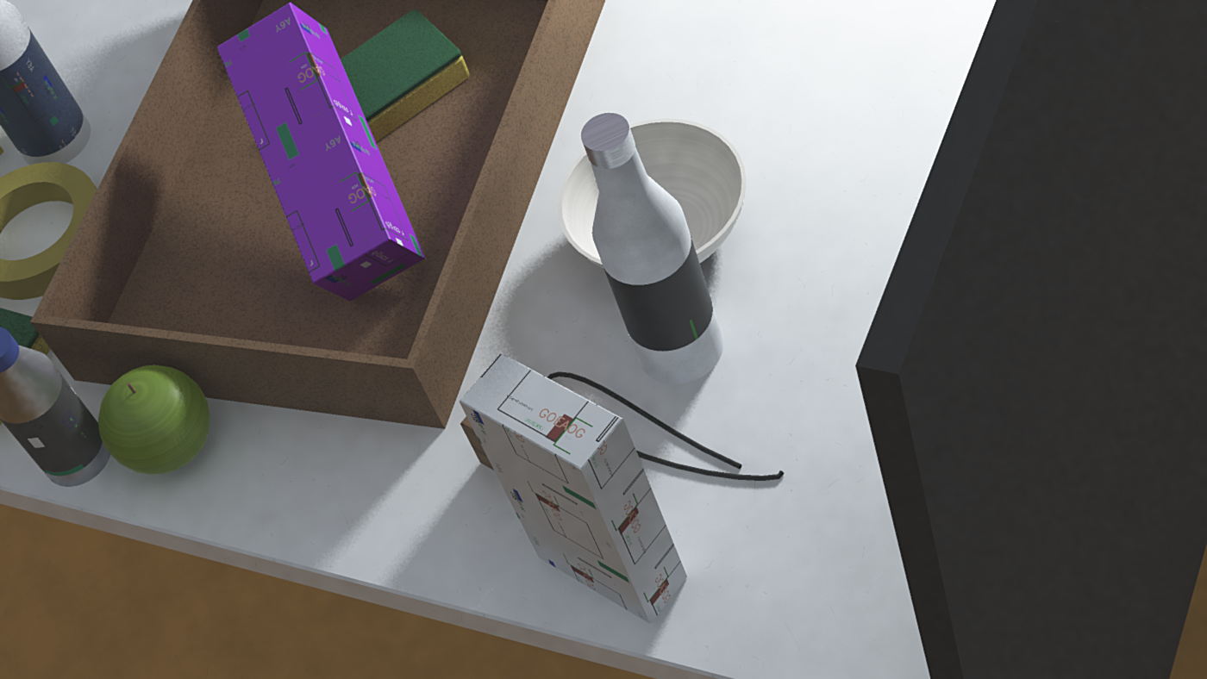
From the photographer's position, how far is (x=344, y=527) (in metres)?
1.472

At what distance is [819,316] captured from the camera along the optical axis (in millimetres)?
1483

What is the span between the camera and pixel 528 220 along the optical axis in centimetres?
159.2

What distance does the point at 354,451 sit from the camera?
1507 millimetres

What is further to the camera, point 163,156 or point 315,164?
point 163,156

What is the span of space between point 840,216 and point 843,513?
0.790 feet

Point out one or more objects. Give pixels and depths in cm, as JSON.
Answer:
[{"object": "box", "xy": [320, 153], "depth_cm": 154.6}]

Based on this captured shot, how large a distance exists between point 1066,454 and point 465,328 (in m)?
0.427

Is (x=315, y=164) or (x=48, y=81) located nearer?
(x=315, y=164)

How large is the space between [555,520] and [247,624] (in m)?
1.005

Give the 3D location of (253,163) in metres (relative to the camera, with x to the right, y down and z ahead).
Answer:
(-0.270, -0.136, 1.684)

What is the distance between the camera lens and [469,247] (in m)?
1.507

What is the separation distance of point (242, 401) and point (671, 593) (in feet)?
1.199

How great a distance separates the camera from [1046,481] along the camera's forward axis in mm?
1294

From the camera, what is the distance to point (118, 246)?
64.04 inches

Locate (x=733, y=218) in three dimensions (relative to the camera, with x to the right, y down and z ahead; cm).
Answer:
(8.9, -8.3, 148.8)

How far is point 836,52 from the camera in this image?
1617 mm

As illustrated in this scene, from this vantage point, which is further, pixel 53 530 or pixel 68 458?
pixel 53 530
